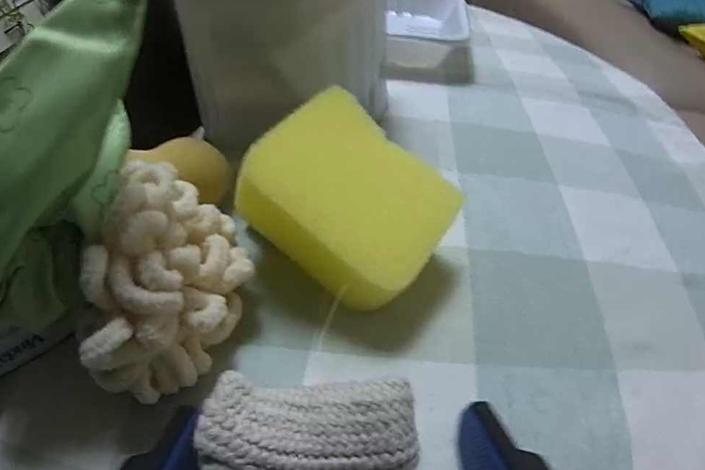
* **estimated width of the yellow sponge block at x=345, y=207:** 0.065 m
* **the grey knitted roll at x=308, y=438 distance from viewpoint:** 0.100 m
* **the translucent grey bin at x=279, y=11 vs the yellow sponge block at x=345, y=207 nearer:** the yellow sponge block
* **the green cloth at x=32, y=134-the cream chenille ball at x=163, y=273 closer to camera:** the green cloth
